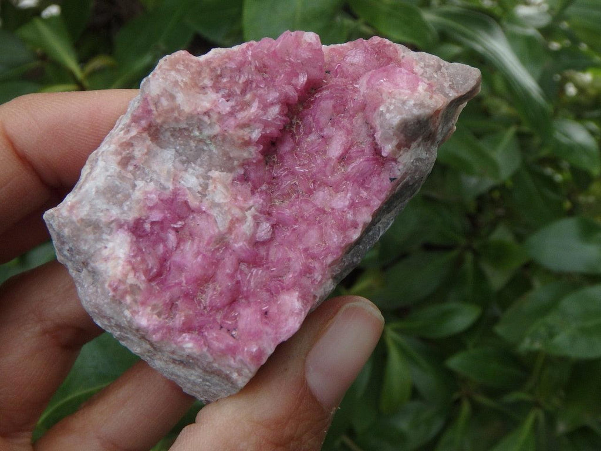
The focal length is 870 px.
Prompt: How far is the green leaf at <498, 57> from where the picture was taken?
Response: ~27.1 centimeters

